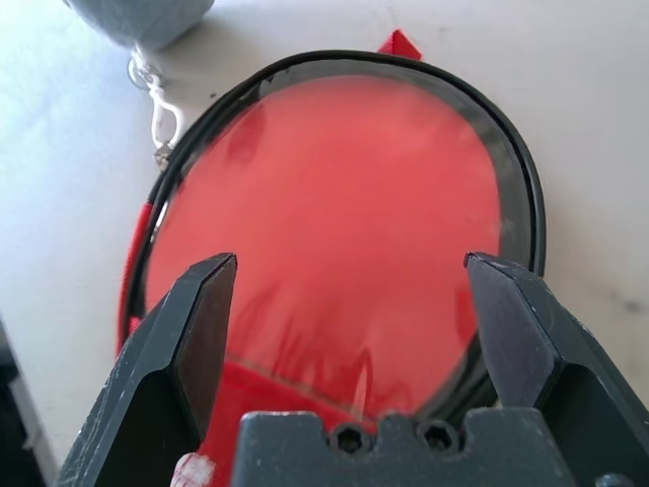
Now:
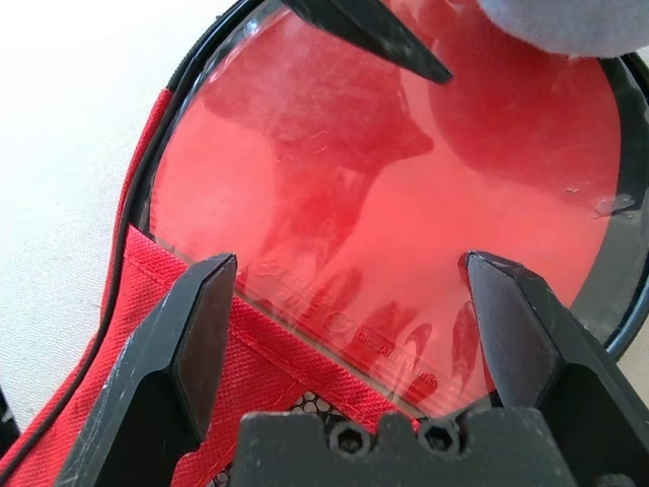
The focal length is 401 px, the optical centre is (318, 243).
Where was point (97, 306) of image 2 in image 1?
hidden
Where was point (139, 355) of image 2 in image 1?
on the gripper
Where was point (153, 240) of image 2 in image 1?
hidden
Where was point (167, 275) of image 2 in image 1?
hidden
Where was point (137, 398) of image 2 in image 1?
on the gripper
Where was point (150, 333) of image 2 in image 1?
on the gripper
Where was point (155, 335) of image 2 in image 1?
on the gripper
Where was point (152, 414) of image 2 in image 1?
on the gripper
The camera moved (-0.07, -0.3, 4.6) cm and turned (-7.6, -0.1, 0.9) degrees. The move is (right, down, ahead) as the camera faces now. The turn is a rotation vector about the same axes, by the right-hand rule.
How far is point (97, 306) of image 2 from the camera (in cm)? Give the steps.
Match in image 1: hidden, so can't triangulate
Depth by eye: about 15.6 cm
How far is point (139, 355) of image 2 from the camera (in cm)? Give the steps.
Match in image 1: it moves with the camera, so can't triangulate
Depth by eye: about 7.7 cm
